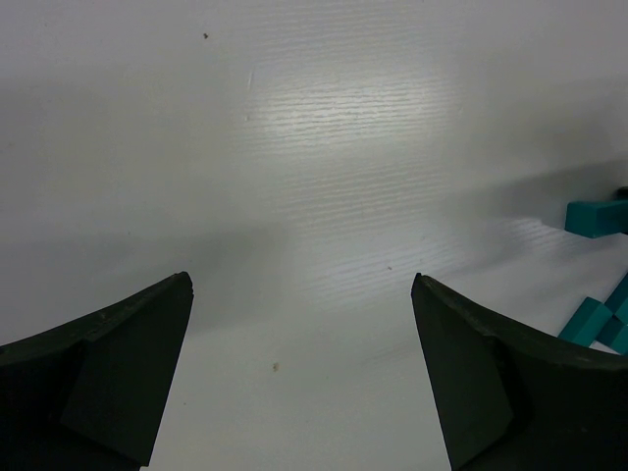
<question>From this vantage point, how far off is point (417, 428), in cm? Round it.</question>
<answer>33 cm</answer>
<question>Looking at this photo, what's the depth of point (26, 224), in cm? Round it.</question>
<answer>20 cm</answer>
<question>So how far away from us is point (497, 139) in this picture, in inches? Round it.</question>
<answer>11 in</answer>
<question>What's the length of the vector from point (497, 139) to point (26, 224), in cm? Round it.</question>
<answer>30 cm</answer>
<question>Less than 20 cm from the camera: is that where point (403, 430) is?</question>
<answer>No</answer>
